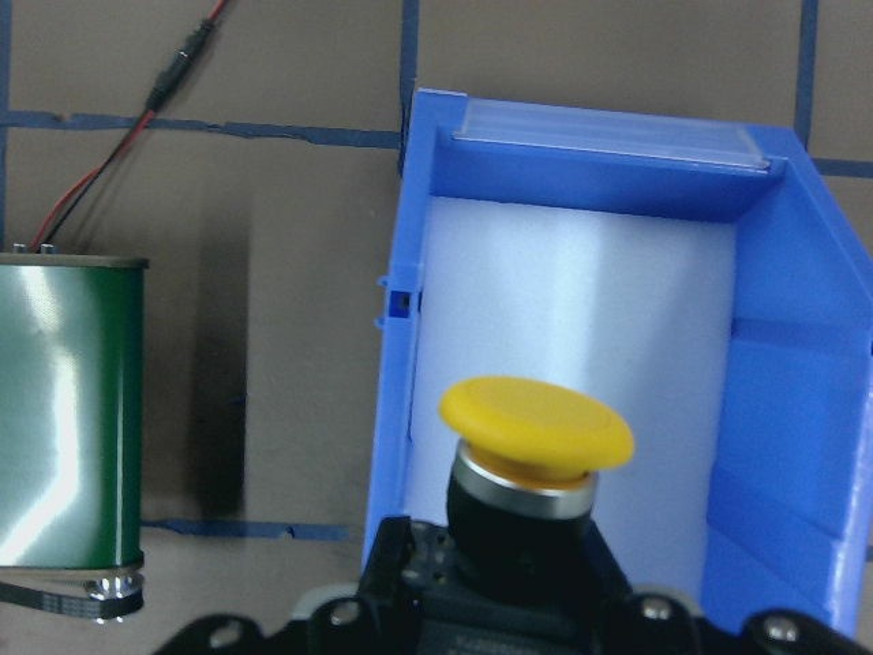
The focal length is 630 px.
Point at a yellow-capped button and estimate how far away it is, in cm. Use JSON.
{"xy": [538, 433], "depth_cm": 13.6}
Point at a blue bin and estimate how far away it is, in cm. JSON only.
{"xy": [783, 490], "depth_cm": 30.1}
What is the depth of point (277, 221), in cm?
37.8
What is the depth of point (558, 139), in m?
0.314
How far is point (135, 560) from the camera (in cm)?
32.2
